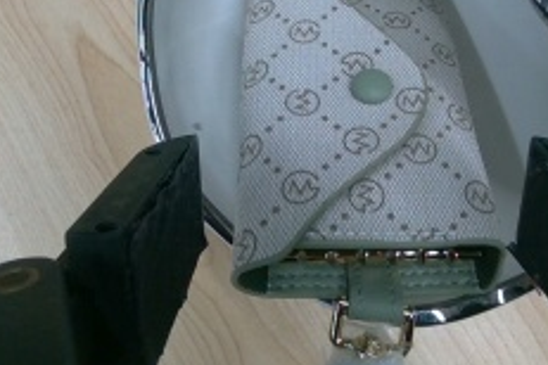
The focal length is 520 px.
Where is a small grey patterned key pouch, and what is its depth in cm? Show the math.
Location: (364, 181)
Edge pixels: (242, 124), (476, 135)
Apparent span = sqrt((476 - 242)^2 + (135 - 124)^2) = 234 px
True span: about 5.9 cm
Depth = focal length * true span / apparent span = 520 * 5.9 / 234 = 13.1 cm
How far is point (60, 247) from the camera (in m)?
0.20
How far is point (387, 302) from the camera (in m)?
0.12
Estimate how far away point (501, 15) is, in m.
0.15
